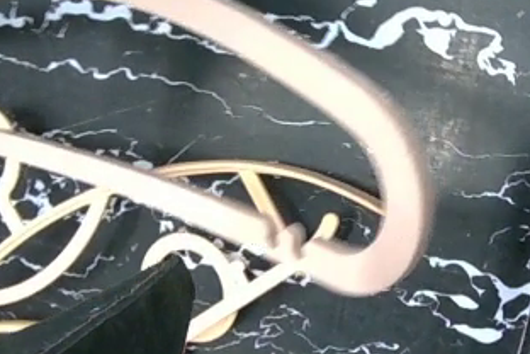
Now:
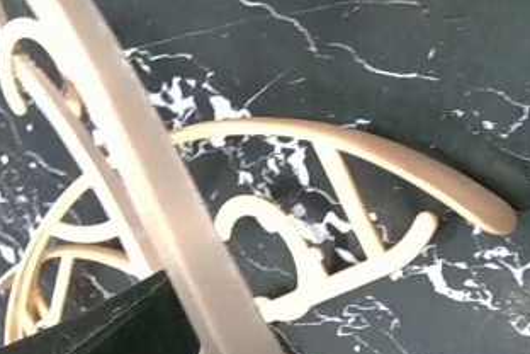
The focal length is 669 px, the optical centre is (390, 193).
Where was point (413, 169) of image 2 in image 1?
[324, 179]
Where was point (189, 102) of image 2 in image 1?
hidden
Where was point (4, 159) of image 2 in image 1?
out of view
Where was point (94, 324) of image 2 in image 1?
on the gripper
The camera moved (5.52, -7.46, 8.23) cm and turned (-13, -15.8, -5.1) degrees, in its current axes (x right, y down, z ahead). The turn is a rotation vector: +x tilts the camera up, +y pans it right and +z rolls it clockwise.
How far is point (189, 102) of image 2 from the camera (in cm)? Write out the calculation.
In image 1: hidden, so can't triangulate
Depth ≈ 34.7 cm
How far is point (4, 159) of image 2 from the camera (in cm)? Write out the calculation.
In image 1: out of view, so can't triangulate
Depth ≈ 46.7 cm
